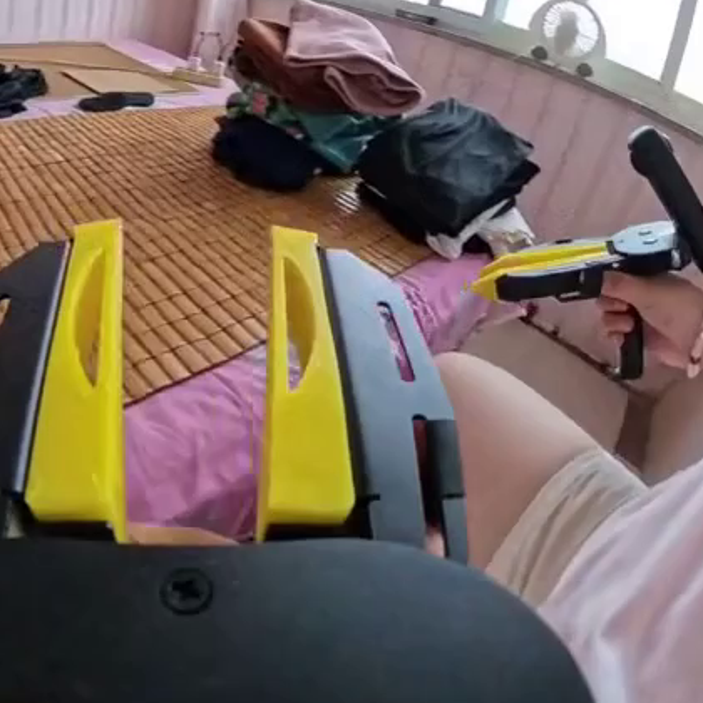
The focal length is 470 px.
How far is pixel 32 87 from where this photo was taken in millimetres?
1078

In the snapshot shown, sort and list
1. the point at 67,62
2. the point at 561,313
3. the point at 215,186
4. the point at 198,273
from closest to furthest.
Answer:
the point at 198,273, the point at 215,186, the point at 67,62, the point at 561,313

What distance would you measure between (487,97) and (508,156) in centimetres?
101.1

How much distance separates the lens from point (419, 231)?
1.029m

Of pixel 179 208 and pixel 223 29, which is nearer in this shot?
pixel 179 208

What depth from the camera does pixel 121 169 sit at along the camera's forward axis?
0.880m

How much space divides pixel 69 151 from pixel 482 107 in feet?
5.651

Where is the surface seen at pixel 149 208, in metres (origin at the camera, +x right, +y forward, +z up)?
(-0.378, 0.804, 0.264)

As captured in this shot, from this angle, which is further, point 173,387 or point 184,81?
point 184,81

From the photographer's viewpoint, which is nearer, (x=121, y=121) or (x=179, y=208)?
(x=179, y=208)

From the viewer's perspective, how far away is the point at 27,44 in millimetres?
1562

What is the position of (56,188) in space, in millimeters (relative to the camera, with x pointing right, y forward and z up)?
(-569, 749, 301)

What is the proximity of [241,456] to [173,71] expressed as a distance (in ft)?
5.708

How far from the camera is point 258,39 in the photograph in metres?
0.903

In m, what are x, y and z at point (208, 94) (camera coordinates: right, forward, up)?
(-0.513, 1.543, 0.968)

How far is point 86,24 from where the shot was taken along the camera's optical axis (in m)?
1.815

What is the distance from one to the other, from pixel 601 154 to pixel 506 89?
1.602 ft

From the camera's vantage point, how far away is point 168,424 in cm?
49.6

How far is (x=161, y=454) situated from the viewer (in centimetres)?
47.3

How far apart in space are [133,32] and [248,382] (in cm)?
261.1

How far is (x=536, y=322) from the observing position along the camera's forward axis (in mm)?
2231

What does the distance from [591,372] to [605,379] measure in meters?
0.074

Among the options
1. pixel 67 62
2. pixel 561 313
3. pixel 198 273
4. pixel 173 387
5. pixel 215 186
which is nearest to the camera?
pixel 173 387
